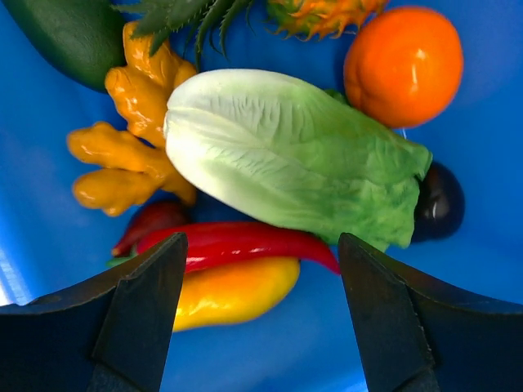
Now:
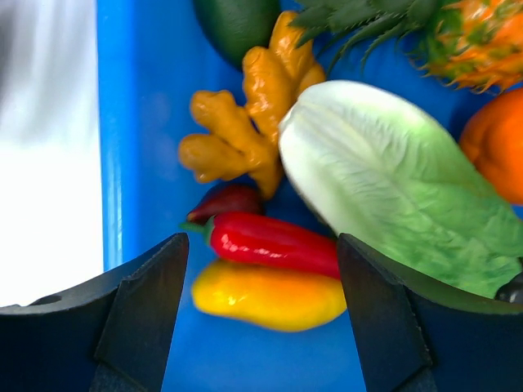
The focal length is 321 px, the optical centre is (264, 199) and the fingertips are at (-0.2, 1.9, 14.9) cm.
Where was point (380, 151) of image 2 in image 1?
[254, 127]
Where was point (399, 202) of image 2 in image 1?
[290, 168]
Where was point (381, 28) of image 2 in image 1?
[222, 8]
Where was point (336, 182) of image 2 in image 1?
[232, 170]
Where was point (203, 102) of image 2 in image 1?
[79, 141]
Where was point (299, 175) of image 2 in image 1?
[195, 176]
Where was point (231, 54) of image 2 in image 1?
[94, 82]
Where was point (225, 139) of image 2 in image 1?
[119, 167]
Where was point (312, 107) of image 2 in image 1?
[180, 110]
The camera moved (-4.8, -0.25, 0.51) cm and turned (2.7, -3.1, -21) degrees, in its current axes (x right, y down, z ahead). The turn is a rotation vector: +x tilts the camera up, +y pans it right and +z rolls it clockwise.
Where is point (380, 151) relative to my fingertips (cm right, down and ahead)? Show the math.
In image 1: (254, 127)
Lens distortion: small
Corrected for the turn = (254, 127) rotated by (-2.7, 3.1, 21) degrees = (295, 147)
Disparity in x = 295 − 380 = -85 px
Pixels from centre = 295 − 264 = 31 px
Depth = (focal length × move right − pixels from centre × move ahead) ÷ disparity = (321 × (-4.8) − 31 × 0.51) ÷ (-85) = (-1540.8 − 15.81) ÷ (-85) = -1556.61 ÷ (-85) = 18.3 cm
Right of the camera = (x − centre x) × depth ÷ focal length = (380 − 264) × 18.3 ÷ 321 = 6.6 cm
Down from the camera = (y − centre y) × depth ÷ focal length = (151 − 199) × 18.3 ÷ 321 = -2.7 cm
From the fingertips = (right, down, depth) − fingertips = (6.6, -2.7, 18.3) − (-0.2, 1.9, 14.9) = (6.8, -4.6, 3.4) cm
If I closed now, would that point be between the fingertips? no
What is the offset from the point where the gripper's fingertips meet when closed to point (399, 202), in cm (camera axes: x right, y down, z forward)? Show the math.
In image 1: (290, 168)
Lens distortion: small
Corrected for the turn = (290, 168) rotated by (-2.7, 3.1, 21) degrees = (314, 197)
Disparity in x = 314 − 399 = -85 px
Pixels from centre = 314 − 264 = 50 px
Depth = (focal length × move right − pixels from centre × move ahead) ÷ disparity = (321 × (-4.8) − 50 × 0.51) ÷ (-85) = (-1540.8 − 25.5) ÷ (-85) = -1566.3 ÷ (-85) = 18.4 cm
Right of the camera = (x − centre x) × depth ÷ focal length = (399 − 264) × 18.4 ÷ 321 = 7.7 cm
Down from the camera = (y − centre y) × depth ÷ focal length = (202 − 199) × 18.4 ÷ 321 = 0.2 cm
From the fingertips = (right, down, depth) − fingertips = (7.7, 0.2, 18.4) − (-0.2, 1.9, 14.9) = (7.9, -1.7, 3.5) cm
If I closed now, would that point be between the fingertips? no
